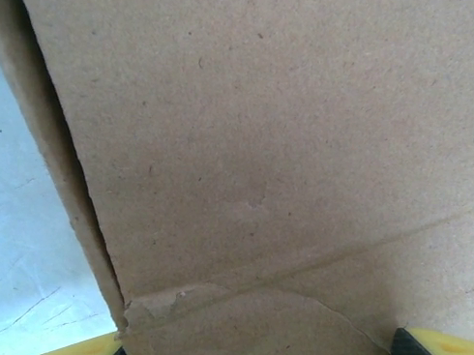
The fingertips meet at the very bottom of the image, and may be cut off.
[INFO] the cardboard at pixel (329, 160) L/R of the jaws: right
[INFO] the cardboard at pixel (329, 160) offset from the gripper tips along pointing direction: 7 millimeters
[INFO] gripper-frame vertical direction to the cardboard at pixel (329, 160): up
